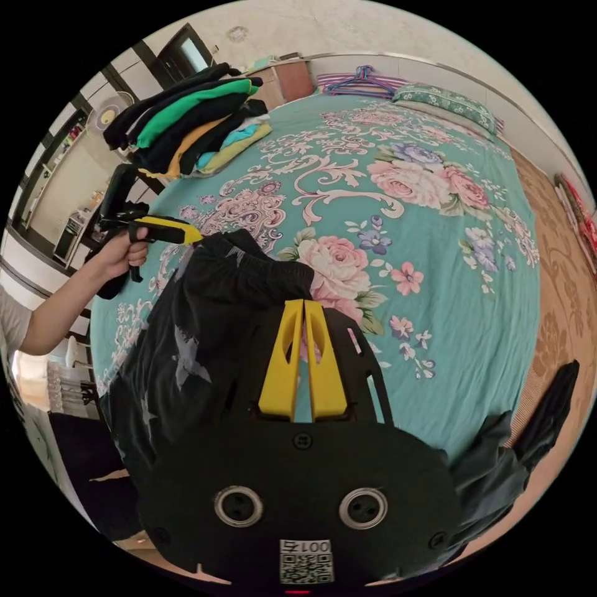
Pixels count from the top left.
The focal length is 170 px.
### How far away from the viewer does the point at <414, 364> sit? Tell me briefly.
Around 6.6 inches.

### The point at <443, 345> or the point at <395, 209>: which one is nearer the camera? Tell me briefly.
the point at <443, 345>

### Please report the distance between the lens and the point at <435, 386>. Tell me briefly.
Close to 6.0 inches.

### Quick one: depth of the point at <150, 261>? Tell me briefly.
14.2 inches, roughly.

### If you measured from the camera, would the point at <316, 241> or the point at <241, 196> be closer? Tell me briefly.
Going with the point at <316, 241>.

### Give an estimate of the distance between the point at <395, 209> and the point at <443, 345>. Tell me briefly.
Around 8.4 inches.

